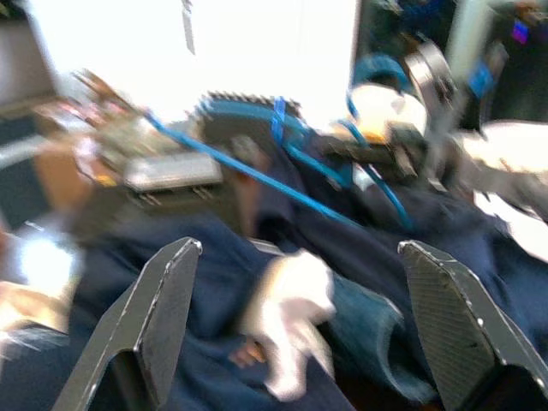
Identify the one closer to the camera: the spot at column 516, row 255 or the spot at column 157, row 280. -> The spot at column 157, row 280, by the look of it.
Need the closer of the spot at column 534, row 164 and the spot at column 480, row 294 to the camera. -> Should be the spot at column 480, row 294.
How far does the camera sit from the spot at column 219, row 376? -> 205 millimetres from the camera.
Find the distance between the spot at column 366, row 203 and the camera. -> I'd estimate 399 millimetres.
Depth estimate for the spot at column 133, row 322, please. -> Maybe 69 millimetres.
